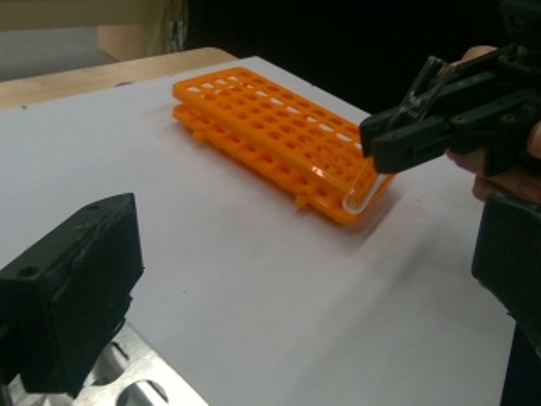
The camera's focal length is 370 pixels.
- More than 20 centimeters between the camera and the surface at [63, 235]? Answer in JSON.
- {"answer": false}
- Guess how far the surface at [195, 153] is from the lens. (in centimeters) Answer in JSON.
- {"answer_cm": 39.2}
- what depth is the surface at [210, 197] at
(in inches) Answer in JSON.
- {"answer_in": 13.6}
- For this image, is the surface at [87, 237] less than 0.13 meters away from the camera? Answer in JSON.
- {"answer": true}
